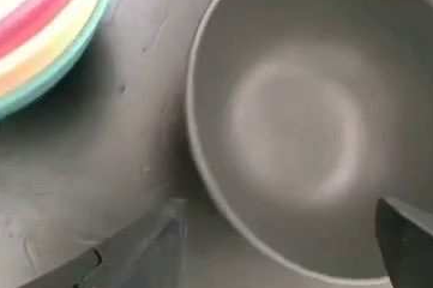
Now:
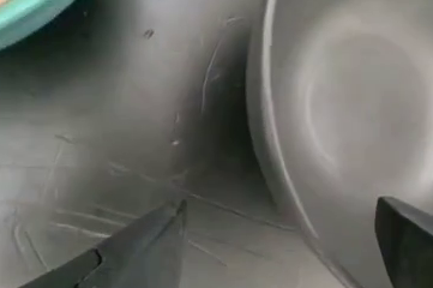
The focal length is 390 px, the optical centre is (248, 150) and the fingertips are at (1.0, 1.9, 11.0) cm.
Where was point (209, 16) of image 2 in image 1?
[167, 72]
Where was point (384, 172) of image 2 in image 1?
[307, 178]
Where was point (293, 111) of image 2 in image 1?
[227, 141]
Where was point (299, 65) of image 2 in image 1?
[231, 106]
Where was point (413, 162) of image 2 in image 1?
[328, 169]
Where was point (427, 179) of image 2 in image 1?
[339, 180]
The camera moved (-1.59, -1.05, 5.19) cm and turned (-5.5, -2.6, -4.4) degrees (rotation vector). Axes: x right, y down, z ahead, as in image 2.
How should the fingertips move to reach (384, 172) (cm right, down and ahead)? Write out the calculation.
In image 1: (307, 178)
Lens distortion: small
With the camera's turn undone = (307, 178) rotated by (5.5, 2.6, 4.4) degrees = (324, 146)
Parallax in x = 324 - 384 = -60 px
Pixels from centre = 324 - 248 = 76 px
Depth = (focal length × move right - pixels from centre × move ahead) / parallax = (390 × (-1.59) - 76 × 5.19) / (-60) = (-620.1 - 394.44) / (-60) = -1014.54 / (-60) = 16.9 cm
Right of the camera = (x - centre x) × depth / focal length = (384 - 248) × 16.9 / 390 = 5.9 cm
Down from the camera = (y - centre y) × depth / focal length = (172 - 150) × 16.9 / 390 = 1.0 cm
Offset = (right, down, depth) - fingertips = (5.9, 1.0, 16.9) - (1.0, 1.9, 11.0) = (4.9, -0.9, 5.9) cm
Between the fingers? no
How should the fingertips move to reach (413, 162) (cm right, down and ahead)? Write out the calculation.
In image 1: (328, 169)
Lens distortion: small
With the camera's turn undone = (328, 169) rotated by (5.5, 2.6, 4.4) degrees = (346, 138)
Parallax in x = 346 - 413 = -67 px
Pixels from centre = 346 - 248 = 98 px
Depth = (focal length × move right - pixels from centre × move ahead) / parallax = (390 × (-1.59) - 98 × 5.19) / (-67) = (-620.1 - 508.62) / (-67) = -1128.72 / (-67) = 16.8 cm
Right of the camera = (x - centre x) × depth / focal length = (413 - 248) × 16.8 / 390 = 7.1 cm
Down from the camera = (y - centre y) × depth / focal length = (162 - 150) × 16.8 / 390 = 0.5 cm
Offset = (right, down, depth) - fingertips = (7.1, 0.5, 16.8) - (1.0, 1.9, 11.0) = (6.1, -1.4, 5.8) cm
Between the fingers? no
